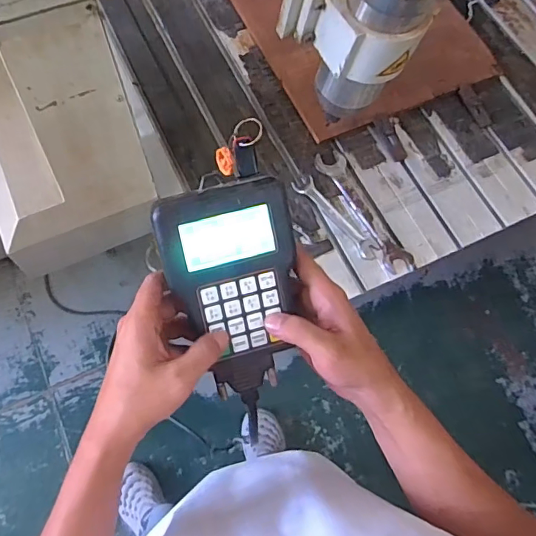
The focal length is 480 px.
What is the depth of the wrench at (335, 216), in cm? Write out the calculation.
Edge pixels: (303, 186), (375, 259)
Real span across the view ≈ 18.2 cm
Span in the image = √((375 − 303)² + (259 − 186)²) = 103 px
Depth = focal length × real span ÷ span in the image = 480 × 18.2 ÷ 103 = 84.8 cm
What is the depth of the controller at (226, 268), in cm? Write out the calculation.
Edge pixels: (211, 186), (253, 352)
Real span across the view ≈ 14.0 cm
Span in the image = √((253 − 211)² + (352 − 186)²) = 171 px
Depth = focal length × real span ÷ span in the image = 480 × 14.0 ÷ 171 = 39.3 cm
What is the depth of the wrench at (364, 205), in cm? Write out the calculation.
Edge pixels: (325, 150), (407, 270)
Real span across the view ≈ 25.9 cm
Span in the image = √((407 − 325)² + (270 − 150)²) = 145 px
Depth = focal length × real span ÷ span in the image = 480 × 25.9 ÷ 145 = 85.7 cm
